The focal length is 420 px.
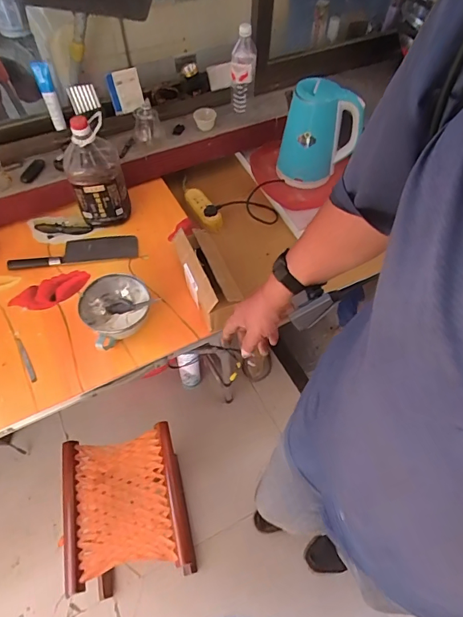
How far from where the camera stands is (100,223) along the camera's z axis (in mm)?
1061

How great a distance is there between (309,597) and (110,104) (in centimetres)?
134.4

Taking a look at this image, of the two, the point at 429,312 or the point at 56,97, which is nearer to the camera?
the point at 429,312

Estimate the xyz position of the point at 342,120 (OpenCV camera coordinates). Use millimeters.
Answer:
(265, -451, 1012)

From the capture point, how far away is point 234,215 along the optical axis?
1.10 m

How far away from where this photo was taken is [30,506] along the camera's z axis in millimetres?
1216

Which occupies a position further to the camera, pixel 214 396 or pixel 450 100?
pixel 214 396

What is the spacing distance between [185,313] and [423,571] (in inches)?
29.23

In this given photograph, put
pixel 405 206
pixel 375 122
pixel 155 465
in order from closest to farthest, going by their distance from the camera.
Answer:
pixel 405 206 < pixel 375 122 < pixel 155 465

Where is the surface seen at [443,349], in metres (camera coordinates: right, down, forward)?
(0.115, 0.022, 0.230)

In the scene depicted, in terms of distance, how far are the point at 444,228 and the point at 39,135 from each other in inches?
43.32

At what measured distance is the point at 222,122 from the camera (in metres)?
1.12

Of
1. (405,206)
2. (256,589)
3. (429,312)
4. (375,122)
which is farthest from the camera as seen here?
(256,589)

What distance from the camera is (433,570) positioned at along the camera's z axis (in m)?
0.31

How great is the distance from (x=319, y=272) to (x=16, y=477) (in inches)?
45.82

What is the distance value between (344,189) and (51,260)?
0.81 meters

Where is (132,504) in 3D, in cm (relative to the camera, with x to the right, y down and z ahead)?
(-22.0, 43.3, 93.5)

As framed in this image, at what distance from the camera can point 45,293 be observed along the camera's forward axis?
3.226ft

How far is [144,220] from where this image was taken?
3.517 ft

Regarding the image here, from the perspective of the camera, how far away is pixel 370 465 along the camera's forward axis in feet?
1.08

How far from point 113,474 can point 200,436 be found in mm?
388

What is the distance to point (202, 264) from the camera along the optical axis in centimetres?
85.7

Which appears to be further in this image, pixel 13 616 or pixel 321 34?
pixel 321 34
